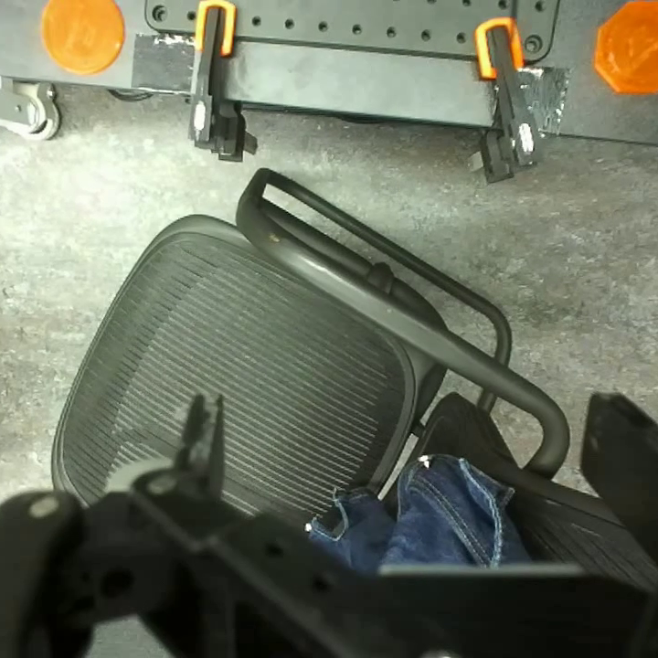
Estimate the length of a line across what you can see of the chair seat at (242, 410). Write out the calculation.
Physical span ≈ 44.4 cm
Edge pixels: (99, 331), (372, 482)
Apparent span = √((372 − 99)² + (482 − 331)²) = 312 px
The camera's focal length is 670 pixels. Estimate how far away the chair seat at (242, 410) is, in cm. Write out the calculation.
Distance = focal length × physical span ÷ apparent span = 670 × 44.4 ÷ 312 = 95.3 cm
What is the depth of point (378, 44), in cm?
49.9
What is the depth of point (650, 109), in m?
0.486
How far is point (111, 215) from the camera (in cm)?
133.1
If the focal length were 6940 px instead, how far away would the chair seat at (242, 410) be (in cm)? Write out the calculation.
Distance = focal length × physical span ÷ apparent span = 6940 × 44.4 ÷ 312 = 987.6 cm
